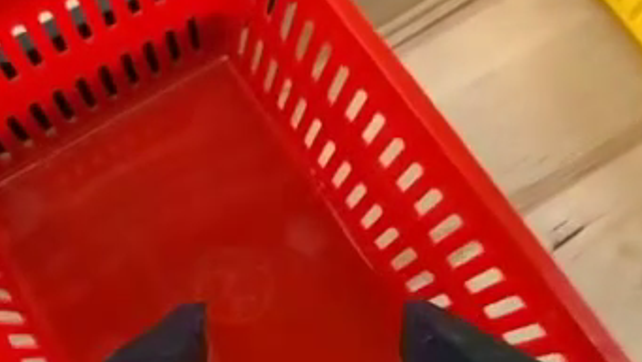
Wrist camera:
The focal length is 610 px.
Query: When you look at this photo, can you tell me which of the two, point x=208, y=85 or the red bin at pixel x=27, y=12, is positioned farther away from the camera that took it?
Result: point x=208, y=85
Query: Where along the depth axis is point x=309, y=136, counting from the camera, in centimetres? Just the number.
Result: 17.6
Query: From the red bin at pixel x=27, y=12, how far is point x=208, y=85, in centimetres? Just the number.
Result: 6.0
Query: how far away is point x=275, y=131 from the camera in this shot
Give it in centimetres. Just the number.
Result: 18.3
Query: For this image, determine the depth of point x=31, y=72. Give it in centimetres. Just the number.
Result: 14.9
